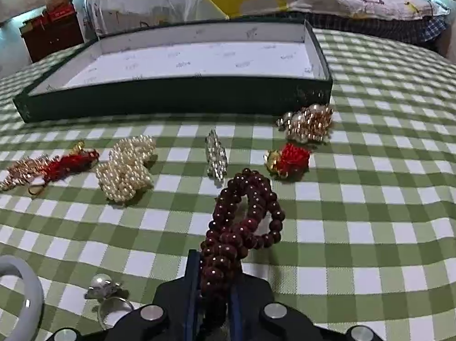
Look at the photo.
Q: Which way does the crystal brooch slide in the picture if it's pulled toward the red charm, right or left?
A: right
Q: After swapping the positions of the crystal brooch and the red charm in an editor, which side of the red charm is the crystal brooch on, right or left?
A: right
